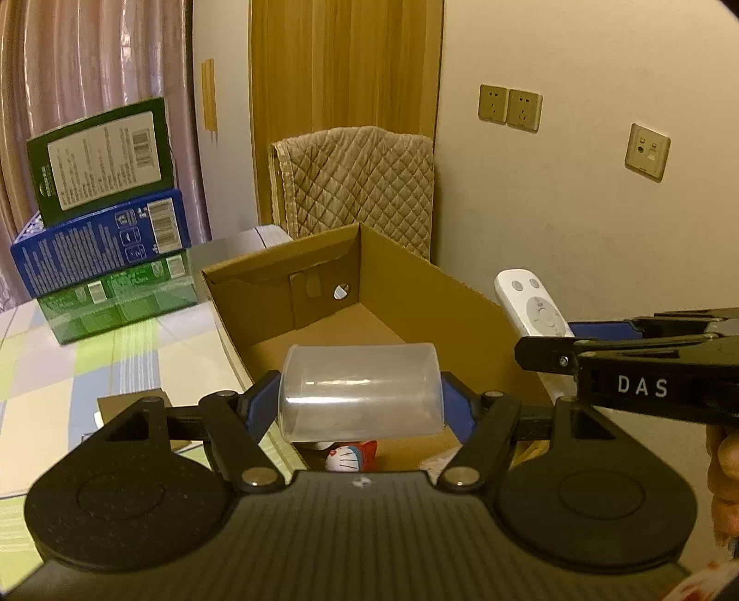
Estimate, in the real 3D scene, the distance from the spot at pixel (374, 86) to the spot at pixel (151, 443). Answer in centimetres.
Roughly 81.5 cm.
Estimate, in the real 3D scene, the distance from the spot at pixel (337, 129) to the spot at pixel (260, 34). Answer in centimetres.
Roughly 26.6 cm.
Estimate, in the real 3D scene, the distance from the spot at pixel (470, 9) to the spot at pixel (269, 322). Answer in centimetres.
Roughly 84.9 cm.
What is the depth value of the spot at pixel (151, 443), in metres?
Roughly 0.063 m.
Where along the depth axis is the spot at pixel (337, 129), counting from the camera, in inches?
Roughly 26.5 in.
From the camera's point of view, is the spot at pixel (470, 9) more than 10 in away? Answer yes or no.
Yes.
